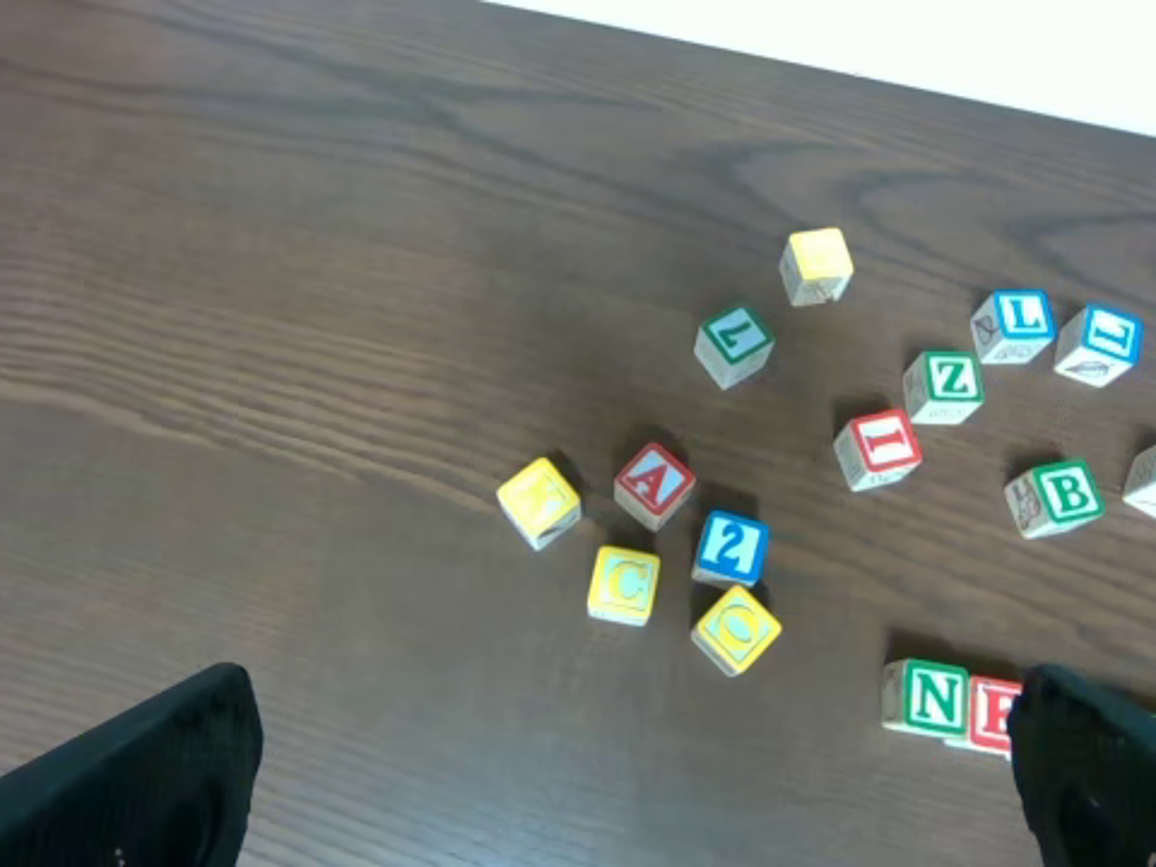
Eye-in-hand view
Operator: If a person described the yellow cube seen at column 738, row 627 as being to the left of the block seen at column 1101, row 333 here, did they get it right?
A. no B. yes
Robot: B. yes
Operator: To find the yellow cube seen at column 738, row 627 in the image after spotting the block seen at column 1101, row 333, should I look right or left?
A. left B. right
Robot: A. left
